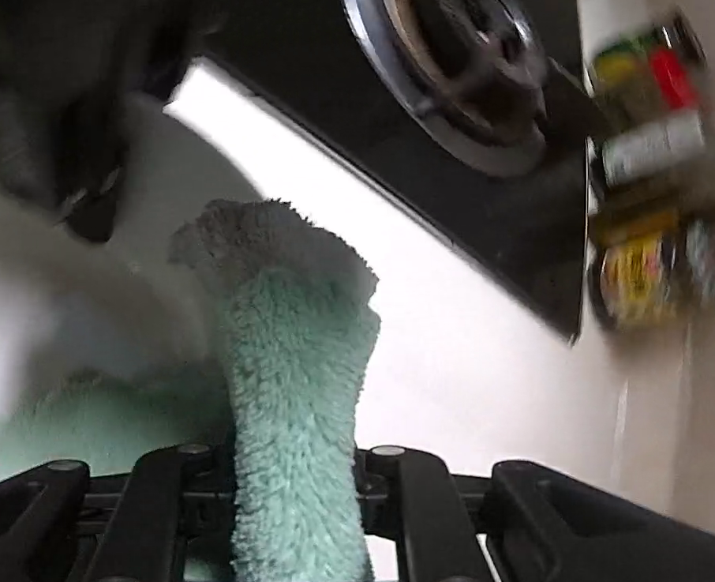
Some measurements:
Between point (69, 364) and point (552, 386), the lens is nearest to point (69, 364).
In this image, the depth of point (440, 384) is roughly 33 centimetres.
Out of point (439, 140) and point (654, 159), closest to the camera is point (439, 140).
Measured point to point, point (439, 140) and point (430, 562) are 32 centimetres apart.
